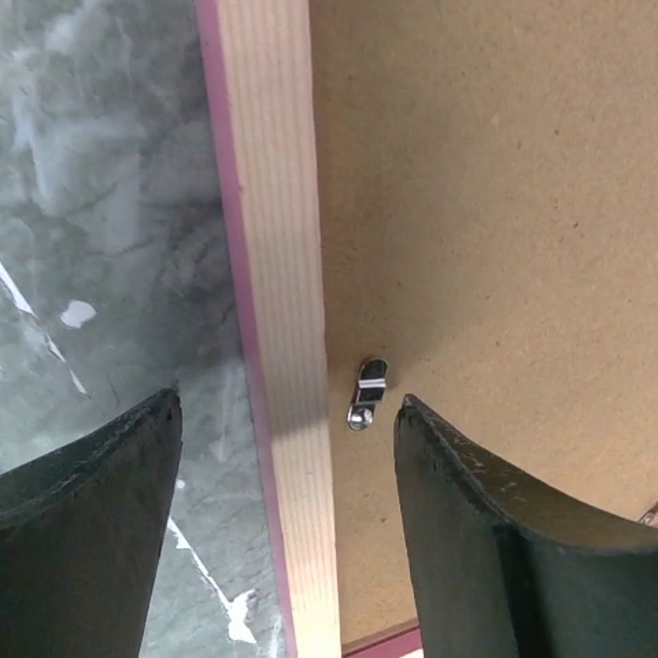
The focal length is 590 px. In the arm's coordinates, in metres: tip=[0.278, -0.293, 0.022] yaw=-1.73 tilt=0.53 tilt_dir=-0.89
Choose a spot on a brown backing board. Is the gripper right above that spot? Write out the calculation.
Brown backing board: at (609, 163)
Where the gripper would land: (286, 402)
Gap right in the image ≈ 0.084 m
Gap up in the image ≈ 0.054 m
Image right, in the arm's axes = (cos(yaw), sin(yaw)) = (cos(-1.73), sin(-1.73)) = (-0.159, -0.987)
Image up, in the arm's axes = (-sin(yaw), cos(yaw)) = (0.987, -0.159)
Move = gap right · image right + gap up · image up = 0.084 · (-0.159, -0.987) + 0.054 · (0.987, -0.159) = (0.040, -0.091) m
Target = tip + move = (0.278, -0.293) + (0.040, -0.091) = (0.318, -0.384) m
Length of the move = √(0.040² + (-0.091)²) = 0.099 m
Lined up (within 0.02 m)? 0.099 ≥ 0.02, so no
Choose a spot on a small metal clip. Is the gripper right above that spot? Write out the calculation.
Small metal clip: at (370, 373)
Where the gripper would land: (286, 402)
Gap right in the image ≈ 0.023 m
Gap up in the image ≈ 0.004 m
Image right, in the arm's axes = (cos(yaw), sin(yaw)) = (cos(-1.73), sin(-1.73)) = (-0.159, -0.987)
Image up, in the arm's axes = (-sin(yaw), cos(yaw)) = (0.987, -0.159)
Move = gap right · image right + gap up · image up = 0.023 · (-0.159, -0.987) + 0.004 · (0.987, -0.159) = (0.000, -0.023) m
Target = tip + move = (0.278, -0.293) + (0.000, -0.023) = (0.278, -0.316) m
Length of the move = √(0.000² + (-0.023)²) = 0.023 m
Lined up (within 0.02 m)? 0.023 ≥ 0.02, so no
